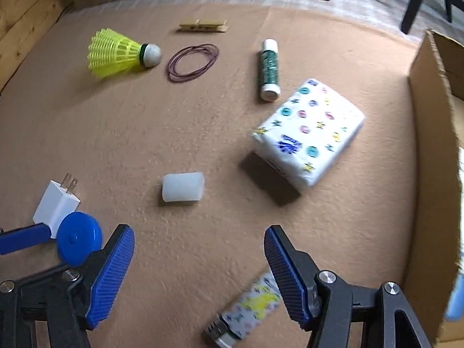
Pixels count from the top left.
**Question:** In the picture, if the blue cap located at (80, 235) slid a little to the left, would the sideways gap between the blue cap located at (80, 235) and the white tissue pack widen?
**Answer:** yes

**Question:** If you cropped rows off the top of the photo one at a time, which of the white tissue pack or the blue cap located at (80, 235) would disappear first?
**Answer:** the white tissue pack

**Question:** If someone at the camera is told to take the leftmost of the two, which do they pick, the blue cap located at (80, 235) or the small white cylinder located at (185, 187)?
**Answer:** the blue cap

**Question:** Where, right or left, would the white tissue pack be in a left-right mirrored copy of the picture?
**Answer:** left

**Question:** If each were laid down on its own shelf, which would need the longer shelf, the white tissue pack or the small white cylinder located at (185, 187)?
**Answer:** the white tissue pack

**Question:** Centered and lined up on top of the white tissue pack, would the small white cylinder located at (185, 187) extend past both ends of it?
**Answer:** no

